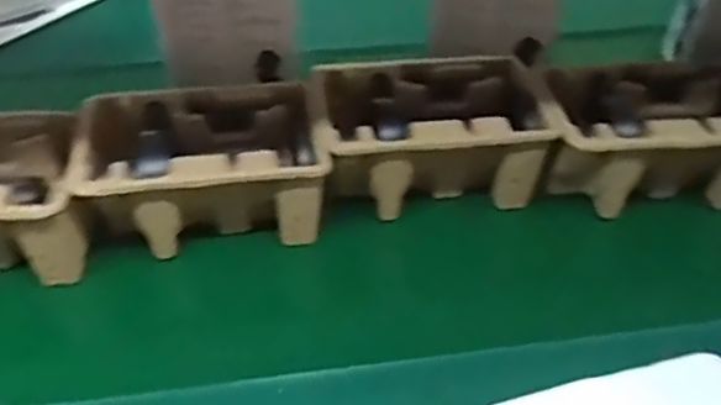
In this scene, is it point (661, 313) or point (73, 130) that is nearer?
point (73, 130)

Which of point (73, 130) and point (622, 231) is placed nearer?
point (73, 130)

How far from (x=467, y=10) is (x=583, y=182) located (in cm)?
30.7

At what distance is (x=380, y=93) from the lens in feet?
2.455

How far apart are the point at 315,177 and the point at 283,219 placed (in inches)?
2.53

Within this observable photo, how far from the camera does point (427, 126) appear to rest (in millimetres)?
673

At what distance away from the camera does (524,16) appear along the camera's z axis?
853 millimetres

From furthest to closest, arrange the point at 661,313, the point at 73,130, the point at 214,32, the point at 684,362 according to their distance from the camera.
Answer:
1. the point at 661,313
2. the point at 214,32
3. the point at 73,130
4. the point at 684,362

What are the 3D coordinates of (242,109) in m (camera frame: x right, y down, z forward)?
(-0.116, -0.092, 0.706)

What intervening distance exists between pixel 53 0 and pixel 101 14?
7.6 cm

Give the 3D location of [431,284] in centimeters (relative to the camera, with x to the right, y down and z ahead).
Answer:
(8.2, 9.5, 83.2)

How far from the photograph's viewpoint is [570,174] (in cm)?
71.9

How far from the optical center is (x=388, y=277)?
83.8 cm

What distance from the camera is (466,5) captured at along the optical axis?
0.906 m

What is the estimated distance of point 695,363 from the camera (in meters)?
0.561

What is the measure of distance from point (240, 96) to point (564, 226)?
37.3 centimetres

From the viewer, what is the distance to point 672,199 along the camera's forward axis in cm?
76.5

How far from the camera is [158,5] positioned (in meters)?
0.758

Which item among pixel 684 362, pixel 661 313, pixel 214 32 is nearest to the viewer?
pixel 684 362

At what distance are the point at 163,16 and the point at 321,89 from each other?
0.643 feet

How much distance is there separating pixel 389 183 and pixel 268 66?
0.760ft

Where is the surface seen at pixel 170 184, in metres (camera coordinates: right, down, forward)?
(-0.163, -0.015, 0.619)

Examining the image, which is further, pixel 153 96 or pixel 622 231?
pixel 622 231
